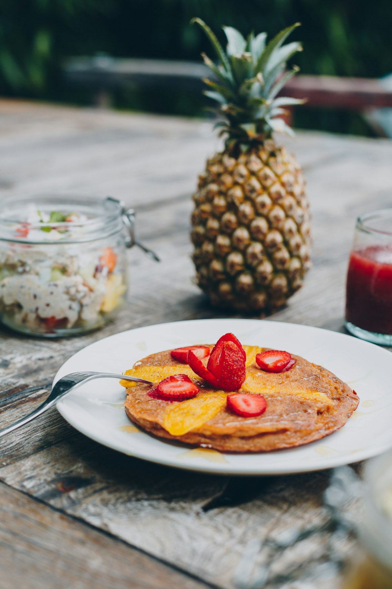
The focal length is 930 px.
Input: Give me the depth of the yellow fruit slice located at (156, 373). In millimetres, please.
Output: Depth: 694 mm.
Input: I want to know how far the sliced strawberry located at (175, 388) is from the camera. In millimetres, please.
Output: Somewhere near 649 mm.
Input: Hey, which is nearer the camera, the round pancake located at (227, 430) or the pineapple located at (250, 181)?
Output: It looks like the round pancake is nearer.
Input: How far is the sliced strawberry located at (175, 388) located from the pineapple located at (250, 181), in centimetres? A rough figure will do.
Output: Roughly 28 cm in a straight line.
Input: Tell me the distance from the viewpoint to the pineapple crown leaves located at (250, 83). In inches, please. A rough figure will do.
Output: The depth is 34 in.
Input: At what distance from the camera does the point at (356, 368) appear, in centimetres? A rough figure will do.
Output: Close to 73 cm.
